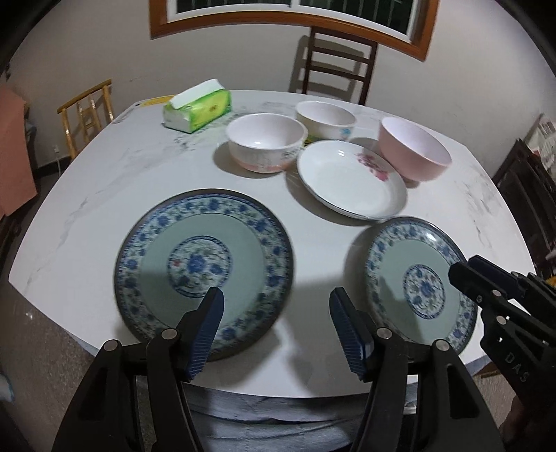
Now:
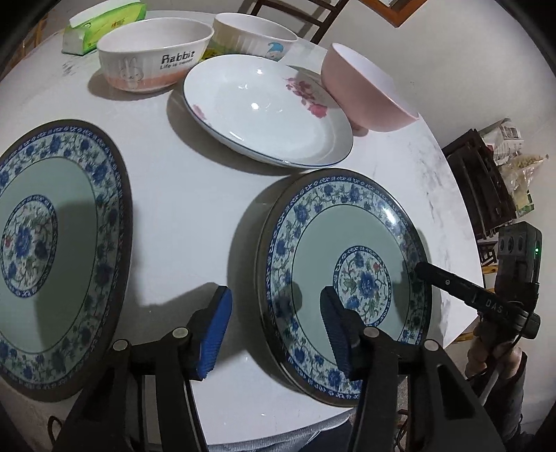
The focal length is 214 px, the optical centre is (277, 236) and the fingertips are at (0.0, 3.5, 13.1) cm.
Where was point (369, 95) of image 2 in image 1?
[414, 159]
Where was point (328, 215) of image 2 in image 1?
[397, 246]
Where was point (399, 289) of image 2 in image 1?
[450, 293]
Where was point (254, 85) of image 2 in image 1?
[338, 164]
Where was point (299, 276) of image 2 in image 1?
[383, 282]
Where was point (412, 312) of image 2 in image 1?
[462, 308]
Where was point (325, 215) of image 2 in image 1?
[395, 247]
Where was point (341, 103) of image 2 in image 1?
[395, 167]
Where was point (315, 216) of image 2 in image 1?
[389, 247]
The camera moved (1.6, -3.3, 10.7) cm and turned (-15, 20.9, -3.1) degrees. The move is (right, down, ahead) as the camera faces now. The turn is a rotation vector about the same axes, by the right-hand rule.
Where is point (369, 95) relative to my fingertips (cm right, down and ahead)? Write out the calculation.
In image 1: (414, 159)
Lens distortion: too large to triangulate
Depth ≈ 17.6 cm
Right of the camera ≈ 9.8 cm
Down from the camera ≈ -14.9 cm
Offset = (right, down, depth) − fingertips = (9.8, -14.9, 17.6) − (0.0, 3.5, 13.1) = (9.8, -18.4, 4.5) cm
Would the fingertips close on that exact spot? no
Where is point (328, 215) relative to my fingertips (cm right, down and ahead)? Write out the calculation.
In image 1: (397, 246)
Lens distortion: too large to triangulate
Depth ≈ 17.0 cm
Right of the camera ≈ 4.2 cm
Down from the camera ≈ -1.7 cm
Offset = (right, down, depth) − fingertips = (4.2, -1.7, 17.0) − (0.0, 3.5, 13.1) = (4.2, -5.2, 3.9) cm
Would the fingertips close on that exact spot? no
